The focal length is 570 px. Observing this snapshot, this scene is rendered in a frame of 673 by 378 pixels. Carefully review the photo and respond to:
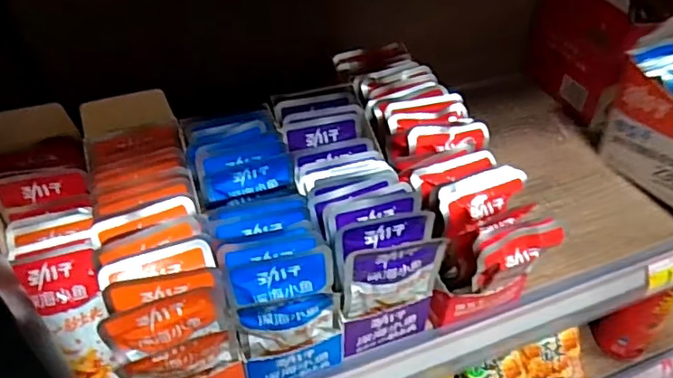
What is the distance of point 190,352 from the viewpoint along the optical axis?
0.33 m

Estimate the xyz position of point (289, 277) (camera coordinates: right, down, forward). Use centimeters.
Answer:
(-3.0, 5.6, 36.2)

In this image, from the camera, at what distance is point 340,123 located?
1.582ft

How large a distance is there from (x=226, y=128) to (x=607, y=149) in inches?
16.05

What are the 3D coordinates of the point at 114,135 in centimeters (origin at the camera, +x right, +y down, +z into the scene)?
(-16.9, -4.1, 43.2)

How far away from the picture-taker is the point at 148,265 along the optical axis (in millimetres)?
356

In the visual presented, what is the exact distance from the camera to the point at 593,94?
63.9 centimetres

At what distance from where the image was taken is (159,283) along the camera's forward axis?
1.118ft

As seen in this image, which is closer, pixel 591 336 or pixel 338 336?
pixel 338 336

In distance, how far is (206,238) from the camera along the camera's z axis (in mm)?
371

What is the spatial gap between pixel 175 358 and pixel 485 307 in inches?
9.39

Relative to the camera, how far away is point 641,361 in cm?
74.9

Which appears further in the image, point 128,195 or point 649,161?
point 649,161

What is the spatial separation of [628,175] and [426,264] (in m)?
0.32

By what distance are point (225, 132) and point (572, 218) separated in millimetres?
345

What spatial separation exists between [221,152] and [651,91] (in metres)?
0.40

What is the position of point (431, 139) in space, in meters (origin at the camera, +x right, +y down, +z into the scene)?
(0.075, -0.039, 0.451)

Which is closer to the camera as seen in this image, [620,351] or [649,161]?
[649,161]

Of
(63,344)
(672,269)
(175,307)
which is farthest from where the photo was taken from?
(672,269)

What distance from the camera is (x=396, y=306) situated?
16.12 inches

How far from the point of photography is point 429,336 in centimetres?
45.0

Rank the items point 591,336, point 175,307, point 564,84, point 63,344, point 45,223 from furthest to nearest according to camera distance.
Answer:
point 591,336
point 564,84
point 45,223
point 63,344
point 175,307

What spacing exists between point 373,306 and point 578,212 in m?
0.28
